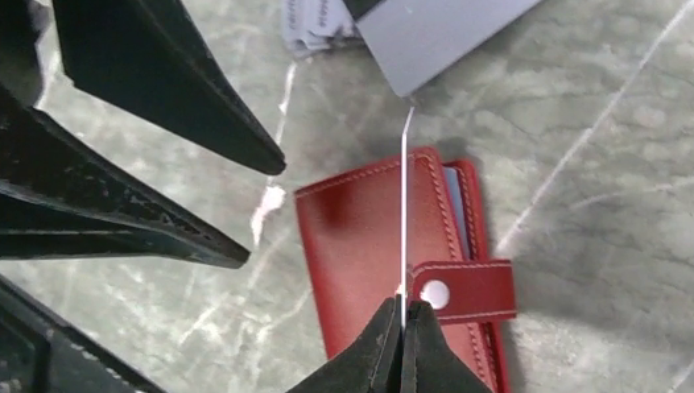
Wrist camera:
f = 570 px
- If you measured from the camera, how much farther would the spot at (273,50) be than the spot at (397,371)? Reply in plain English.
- Looks like 17.7 centimetres.
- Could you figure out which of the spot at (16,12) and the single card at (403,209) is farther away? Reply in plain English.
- That's the single card at (403,209).
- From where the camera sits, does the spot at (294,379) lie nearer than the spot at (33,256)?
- Nope.
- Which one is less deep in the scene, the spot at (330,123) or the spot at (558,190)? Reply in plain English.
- The spot at (558,190) sits closer.
